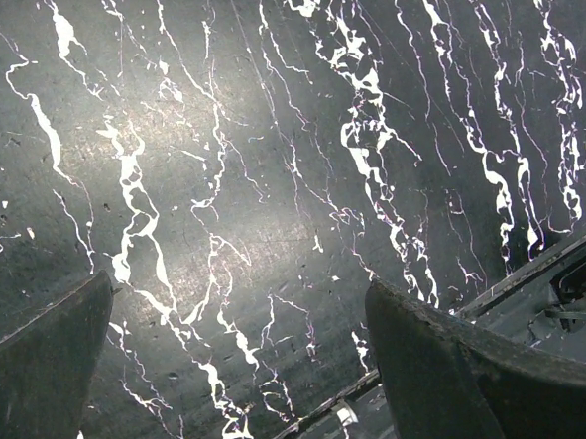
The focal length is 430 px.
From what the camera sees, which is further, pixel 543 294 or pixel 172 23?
pixel 543 294

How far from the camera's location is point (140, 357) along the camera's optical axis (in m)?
0.297

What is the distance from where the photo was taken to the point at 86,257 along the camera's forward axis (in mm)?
279

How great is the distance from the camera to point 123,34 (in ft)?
0.940

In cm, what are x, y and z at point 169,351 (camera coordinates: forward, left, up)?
(30.7, 9.2, -9.8)

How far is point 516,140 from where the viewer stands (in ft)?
1.565

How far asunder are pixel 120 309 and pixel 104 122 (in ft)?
0.431

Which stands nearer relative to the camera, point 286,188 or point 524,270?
point 286,188

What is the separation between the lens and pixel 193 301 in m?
0.316

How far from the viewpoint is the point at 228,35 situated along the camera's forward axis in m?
0.323

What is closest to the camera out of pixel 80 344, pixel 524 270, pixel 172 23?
pixel 80 344

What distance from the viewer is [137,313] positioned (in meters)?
0.296

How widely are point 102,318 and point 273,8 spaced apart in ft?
0.953

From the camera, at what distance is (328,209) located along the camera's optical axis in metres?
0.370

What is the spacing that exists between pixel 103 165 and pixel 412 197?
0.274m

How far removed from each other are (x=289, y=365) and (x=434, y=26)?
0.337 metres

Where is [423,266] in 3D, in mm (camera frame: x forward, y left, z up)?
(422, -122, -44)

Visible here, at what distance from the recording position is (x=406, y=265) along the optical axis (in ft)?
1.349

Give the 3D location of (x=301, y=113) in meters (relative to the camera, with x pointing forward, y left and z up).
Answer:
(0.355, -0.006, 0.086)

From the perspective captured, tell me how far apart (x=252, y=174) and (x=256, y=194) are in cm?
1.6

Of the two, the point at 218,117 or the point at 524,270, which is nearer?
the point at 218,117

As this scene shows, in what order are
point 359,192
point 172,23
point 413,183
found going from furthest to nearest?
point 413,183 > point 359,192 > point 172,23

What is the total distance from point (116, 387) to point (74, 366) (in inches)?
8.21
